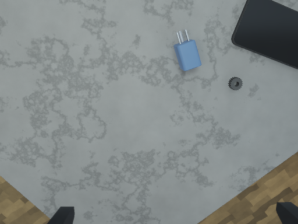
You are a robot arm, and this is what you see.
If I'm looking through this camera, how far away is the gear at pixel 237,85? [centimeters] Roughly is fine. 43 cm
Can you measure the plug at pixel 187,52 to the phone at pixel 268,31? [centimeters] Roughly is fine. 14 cm
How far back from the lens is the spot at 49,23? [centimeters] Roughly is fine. 39 cm
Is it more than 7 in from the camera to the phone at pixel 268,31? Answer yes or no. Yes
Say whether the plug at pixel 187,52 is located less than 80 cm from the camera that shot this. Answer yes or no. Yes
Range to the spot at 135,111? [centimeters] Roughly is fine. 44 cm
